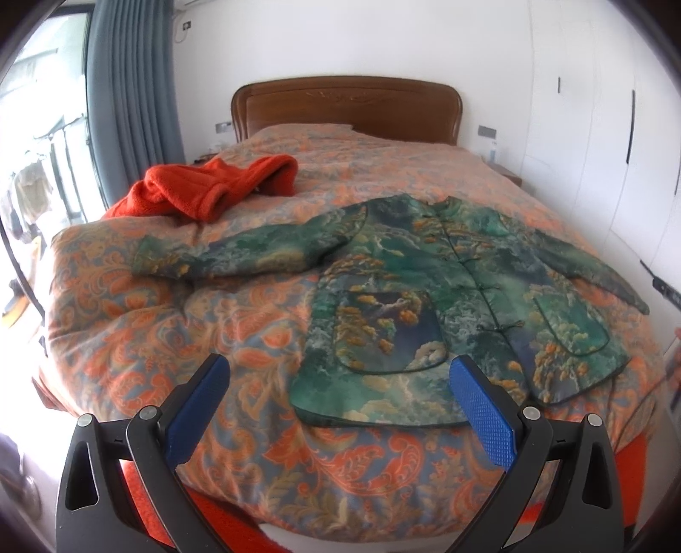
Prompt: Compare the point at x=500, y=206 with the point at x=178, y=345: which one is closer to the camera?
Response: point at x=178, y=345

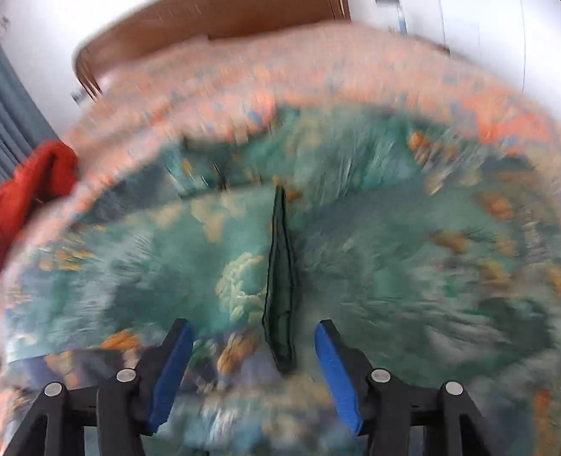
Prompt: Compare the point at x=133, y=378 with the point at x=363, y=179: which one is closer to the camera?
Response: point at x=133, y=378

